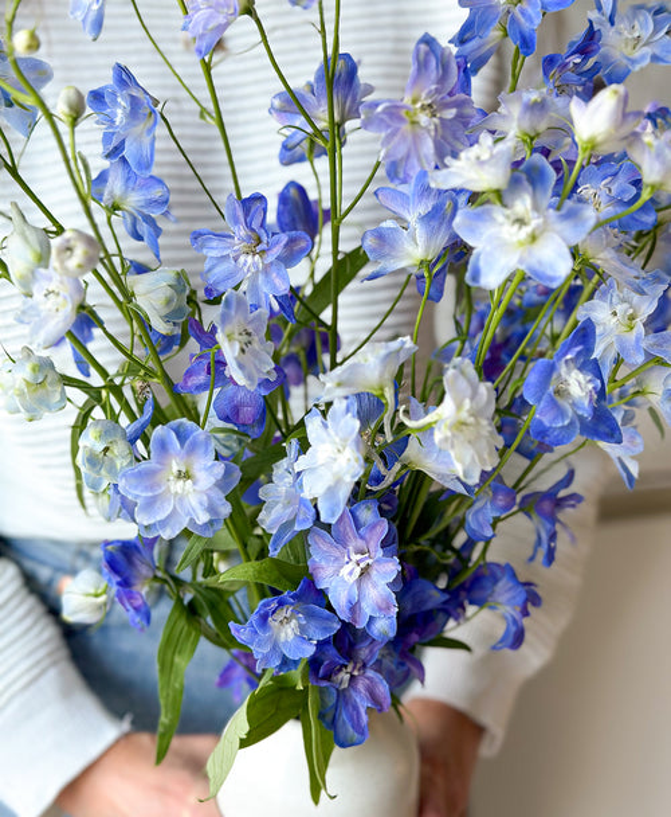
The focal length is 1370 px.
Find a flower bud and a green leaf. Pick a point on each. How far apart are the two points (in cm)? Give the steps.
Flower bud: at (161, 298), depth ≈ 64.6 cm
Green leaf: at (173, 671), depth ≈ 74.8 cm
Difference in the image plane ≈ 19.4 cm
Depth difference = 74.8 - 64.6 = 10.2 cm
Total distance = √(difference in the image plane² + depth difference²) = √(19.4² + 10.2²) = 21.9 cm
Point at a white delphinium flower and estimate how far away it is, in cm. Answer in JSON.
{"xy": [465, 421], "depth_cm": 57.5}
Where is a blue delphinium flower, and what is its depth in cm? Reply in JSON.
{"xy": [423, 114], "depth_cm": 59.8}
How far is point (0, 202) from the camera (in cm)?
89.3
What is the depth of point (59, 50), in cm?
94.7
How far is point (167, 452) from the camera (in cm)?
63.1
